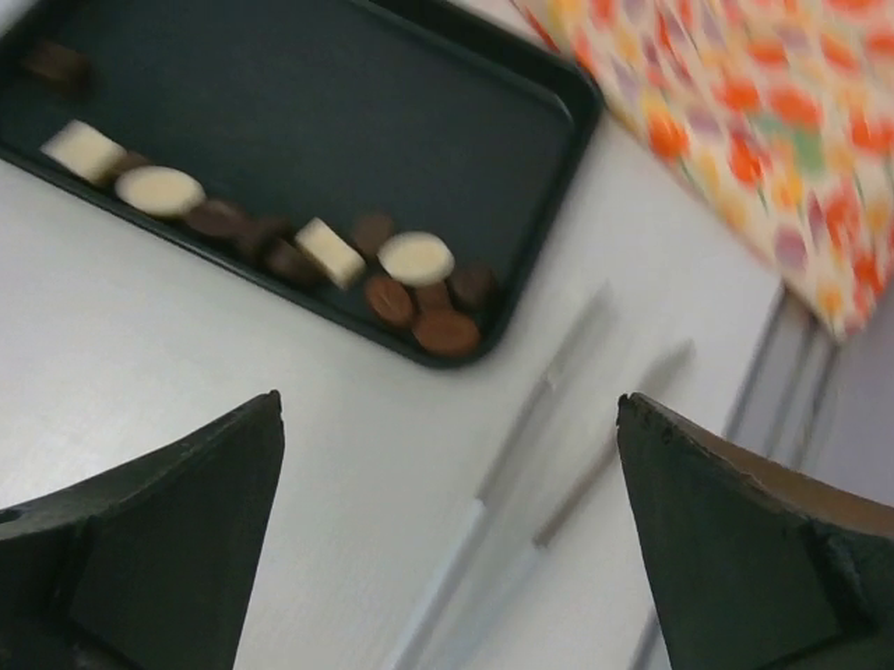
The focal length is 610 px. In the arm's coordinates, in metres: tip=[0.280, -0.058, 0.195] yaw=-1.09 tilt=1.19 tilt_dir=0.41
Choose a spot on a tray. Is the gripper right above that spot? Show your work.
Tray: at (341, 110)
Where the gripper would land: (390, 469)
Error right in the picture ≈ -0.038 m
Error up in the picture ≈ 0.230 m
Picture right, in the arm's axes = (cos(yaw), sin(yaw)) = (cos(-1.09), sin(-1.09)) = (0.462, -0.887)
Picture up, in the arm's axes = (-sin(yaw), cos(yaw)) = (0.887, 0.462)
Move = error right * picture right + error up * picture up = -0.038 * (0.462, -0.887) + 0.230 * (0.887, 0.462) = (0.186, 0.140) m
New position = tip + move = (0.280, -0.058) + (0.186, 0.140) = (0.466, 0.082) m
Length of the move = sqrt(0.186^2 + 0.140^2) = 0.233 m
Lined up (within 0.02 m)? 0.233 >= 0.02, so no
